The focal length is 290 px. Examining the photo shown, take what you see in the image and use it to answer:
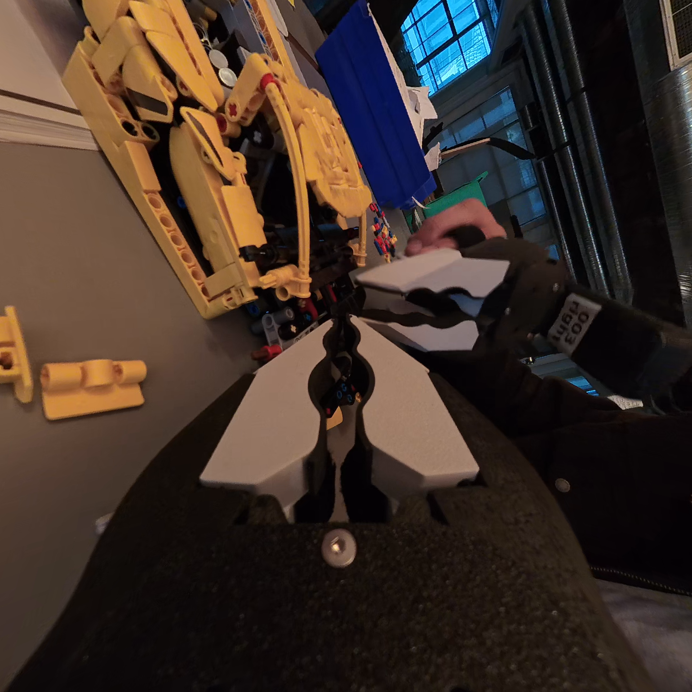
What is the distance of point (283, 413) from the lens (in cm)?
8.0

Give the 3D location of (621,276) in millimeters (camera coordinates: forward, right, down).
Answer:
(4303, 4089, -1028)

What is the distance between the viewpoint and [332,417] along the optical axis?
17.9 centimetres

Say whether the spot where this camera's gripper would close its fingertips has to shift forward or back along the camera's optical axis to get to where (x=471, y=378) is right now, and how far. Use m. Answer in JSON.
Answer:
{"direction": "forward", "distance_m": 0.218}

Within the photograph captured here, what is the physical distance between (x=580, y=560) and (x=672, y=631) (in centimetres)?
26.1

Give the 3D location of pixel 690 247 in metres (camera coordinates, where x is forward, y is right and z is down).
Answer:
(2.831, 3.361, -0.961)

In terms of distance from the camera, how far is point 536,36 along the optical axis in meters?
4.18

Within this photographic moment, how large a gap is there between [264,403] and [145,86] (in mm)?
120

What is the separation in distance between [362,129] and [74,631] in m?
0.63

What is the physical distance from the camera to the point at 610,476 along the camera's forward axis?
0.849 ft

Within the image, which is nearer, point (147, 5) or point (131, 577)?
point (131, 577)

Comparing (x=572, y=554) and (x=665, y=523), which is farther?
(x=665, y=523)

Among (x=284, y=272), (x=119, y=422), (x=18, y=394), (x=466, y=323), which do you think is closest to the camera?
(x=18, y=394)

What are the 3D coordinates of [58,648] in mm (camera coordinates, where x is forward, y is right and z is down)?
(42, -42, 44)

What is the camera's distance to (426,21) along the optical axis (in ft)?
16.21

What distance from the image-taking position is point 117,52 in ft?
0.33

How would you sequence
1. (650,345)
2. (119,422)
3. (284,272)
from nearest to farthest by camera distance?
(119,422) < (284,272) < (650,345)

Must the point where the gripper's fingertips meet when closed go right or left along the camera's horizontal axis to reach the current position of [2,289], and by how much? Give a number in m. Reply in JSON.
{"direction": "left", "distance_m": 0.095}

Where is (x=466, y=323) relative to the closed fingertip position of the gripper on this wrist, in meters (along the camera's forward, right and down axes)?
(0.050, 0.084, -0.001)

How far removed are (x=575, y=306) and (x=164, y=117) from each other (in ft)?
0.83

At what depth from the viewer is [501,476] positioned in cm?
6.5

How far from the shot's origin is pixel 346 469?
19.1 centimetres

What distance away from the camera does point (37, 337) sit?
0.274 ft

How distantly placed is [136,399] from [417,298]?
0.628ft

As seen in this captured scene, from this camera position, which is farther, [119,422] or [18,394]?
[119,422]

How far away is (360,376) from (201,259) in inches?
3.82

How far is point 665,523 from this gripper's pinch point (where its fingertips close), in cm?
29.5
